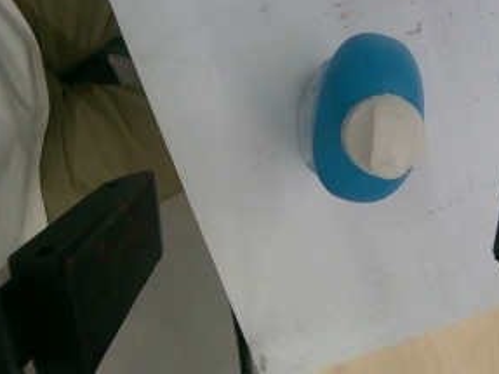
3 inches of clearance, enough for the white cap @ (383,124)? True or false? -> True
